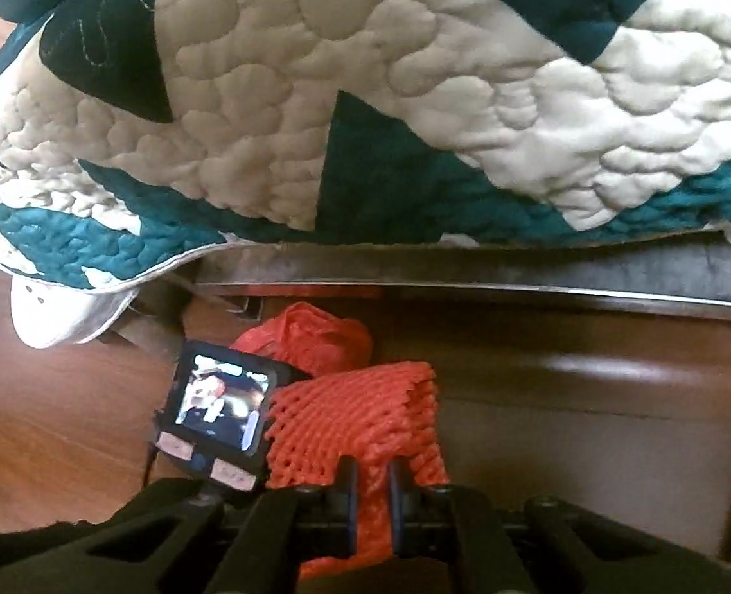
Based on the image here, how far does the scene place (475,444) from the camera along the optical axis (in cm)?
39.8

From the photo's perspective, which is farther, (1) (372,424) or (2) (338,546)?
(1) (372,424)

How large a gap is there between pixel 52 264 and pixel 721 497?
0.59 meters

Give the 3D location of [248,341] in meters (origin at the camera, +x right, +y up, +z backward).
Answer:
(-0.126, -0.046, -0.506)

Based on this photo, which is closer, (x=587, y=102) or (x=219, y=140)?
(x=587, y=102)

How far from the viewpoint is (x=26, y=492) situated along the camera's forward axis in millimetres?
645

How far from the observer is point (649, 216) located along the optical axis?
0.576ft

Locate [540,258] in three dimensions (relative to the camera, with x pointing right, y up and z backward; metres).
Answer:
(0.121, 0.029, -0.318)

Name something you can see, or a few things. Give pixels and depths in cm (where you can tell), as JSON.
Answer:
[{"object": "white shoe", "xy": [62, 316], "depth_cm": 44.4}, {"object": "red foam fruit net", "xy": [364, 419]}]

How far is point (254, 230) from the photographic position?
0.877ft

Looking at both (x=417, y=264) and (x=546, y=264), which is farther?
(x=417, y=264)

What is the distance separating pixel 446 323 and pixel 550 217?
26.5cm

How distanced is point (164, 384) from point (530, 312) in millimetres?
455

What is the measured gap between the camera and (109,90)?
0.15m

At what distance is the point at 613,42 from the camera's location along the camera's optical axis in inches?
3.96

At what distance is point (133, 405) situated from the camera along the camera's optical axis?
0.59m

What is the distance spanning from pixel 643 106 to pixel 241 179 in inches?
6.34

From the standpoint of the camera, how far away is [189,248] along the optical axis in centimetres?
32.5
